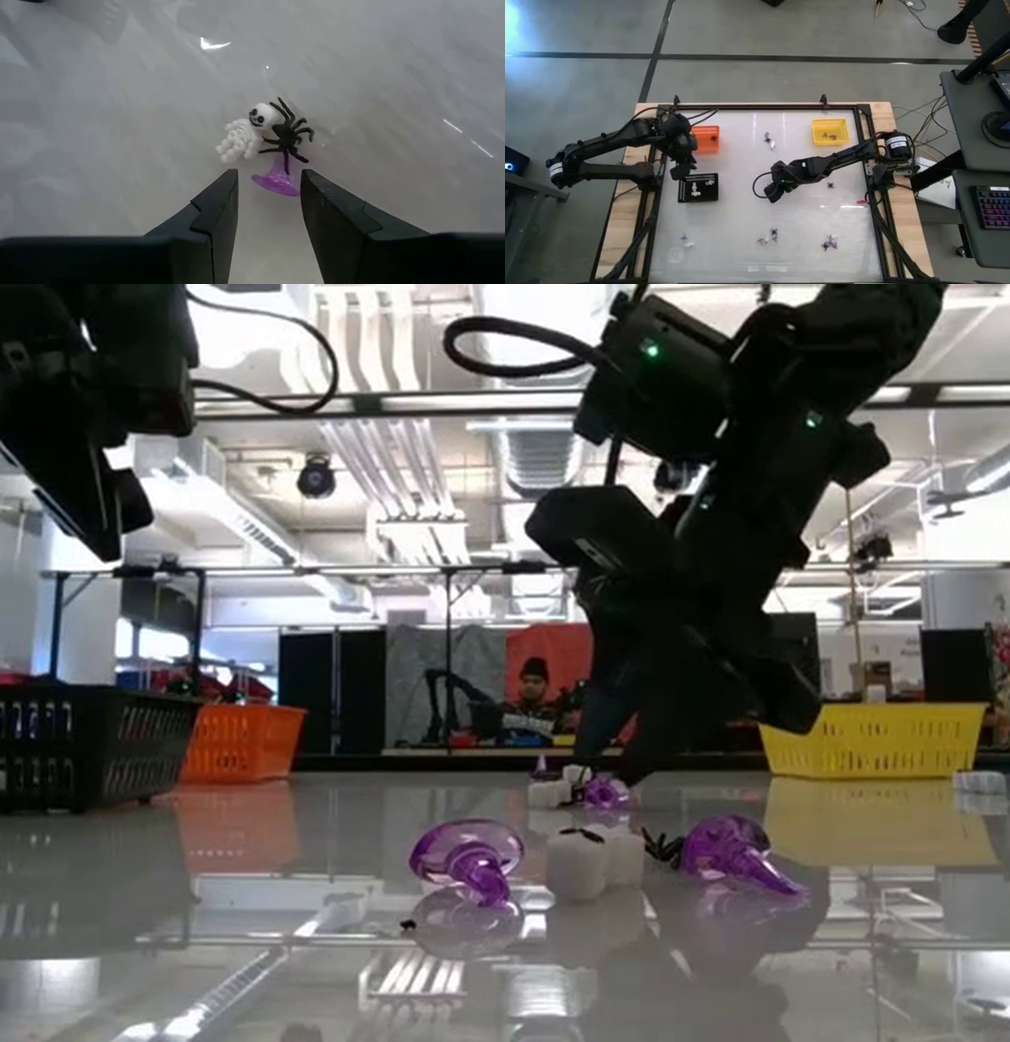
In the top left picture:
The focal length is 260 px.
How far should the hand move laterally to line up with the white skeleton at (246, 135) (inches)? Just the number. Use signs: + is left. 0.5
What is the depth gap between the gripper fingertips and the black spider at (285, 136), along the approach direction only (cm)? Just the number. 1.5
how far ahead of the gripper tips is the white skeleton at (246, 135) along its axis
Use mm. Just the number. 19
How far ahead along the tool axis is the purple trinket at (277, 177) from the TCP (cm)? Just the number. 1.3
